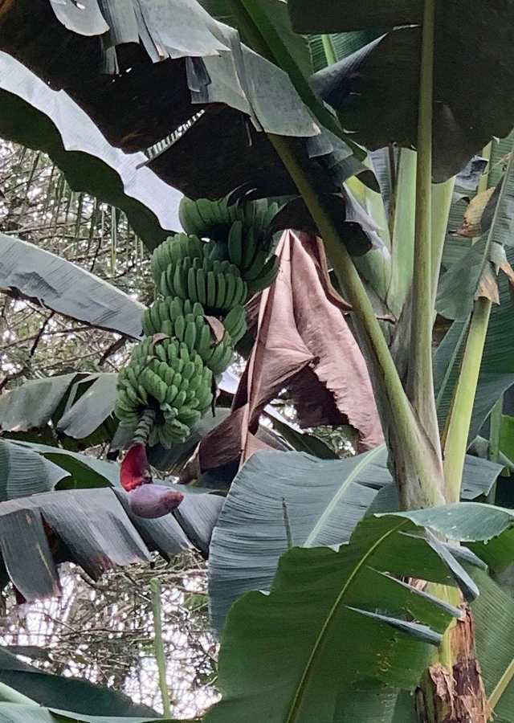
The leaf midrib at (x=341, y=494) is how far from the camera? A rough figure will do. 3.2 meters.
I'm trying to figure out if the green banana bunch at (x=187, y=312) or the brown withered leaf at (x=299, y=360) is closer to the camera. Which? The green banana bunch.
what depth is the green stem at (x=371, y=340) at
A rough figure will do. 2.9 meters.
